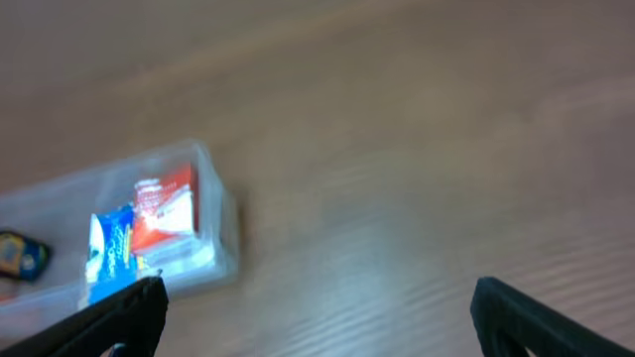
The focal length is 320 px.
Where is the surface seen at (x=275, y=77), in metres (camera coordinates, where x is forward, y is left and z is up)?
(0.538, 0.066, 0.166)

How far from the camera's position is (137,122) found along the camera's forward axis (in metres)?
0.548

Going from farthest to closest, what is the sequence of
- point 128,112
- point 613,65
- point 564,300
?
point 128,112
point 613,65
point 564,300

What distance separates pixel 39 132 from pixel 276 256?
21.50 inches

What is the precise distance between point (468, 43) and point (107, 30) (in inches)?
24.25

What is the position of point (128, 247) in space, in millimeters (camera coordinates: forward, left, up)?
(369, 215, -81)

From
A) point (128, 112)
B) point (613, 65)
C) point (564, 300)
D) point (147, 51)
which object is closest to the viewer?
point (564, 300)

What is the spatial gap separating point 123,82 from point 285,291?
0.536m

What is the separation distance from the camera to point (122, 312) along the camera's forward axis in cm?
7.6

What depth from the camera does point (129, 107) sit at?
57.5cm

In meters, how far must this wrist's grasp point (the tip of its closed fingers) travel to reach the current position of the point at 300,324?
0.256

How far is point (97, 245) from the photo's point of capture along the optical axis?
14.88 inches

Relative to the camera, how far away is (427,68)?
478 mm

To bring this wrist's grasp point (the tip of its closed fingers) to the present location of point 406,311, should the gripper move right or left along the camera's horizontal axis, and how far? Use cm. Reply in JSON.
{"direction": "right", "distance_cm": 8.9}

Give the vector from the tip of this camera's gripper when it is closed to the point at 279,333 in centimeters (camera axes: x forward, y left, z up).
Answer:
(22.8, 3.5, -12.3)

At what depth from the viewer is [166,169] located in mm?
389

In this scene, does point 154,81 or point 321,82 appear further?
point 154,81

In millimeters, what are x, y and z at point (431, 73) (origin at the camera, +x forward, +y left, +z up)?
(471, -171, 152)

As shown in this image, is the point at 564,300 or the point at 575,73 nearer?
the point at 564,300

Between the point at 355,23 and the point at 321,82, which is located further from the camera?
the point at 355,23

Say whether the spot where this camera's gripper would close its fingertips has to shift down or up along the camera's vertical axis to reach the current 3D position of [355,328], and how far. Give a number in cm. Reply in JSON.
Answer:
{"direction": "down", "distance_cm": 11.2}

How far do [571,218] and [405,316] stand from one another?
198 mm

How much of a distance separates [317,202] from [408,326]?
0.166m

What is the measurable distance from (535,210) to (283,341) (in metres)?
0.293

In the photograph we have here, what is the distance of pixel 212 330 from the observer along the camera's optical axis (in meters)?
0.337

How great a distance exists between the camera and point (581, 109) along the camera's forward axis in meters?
0.387

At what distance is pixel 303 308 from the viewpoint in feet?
1.087
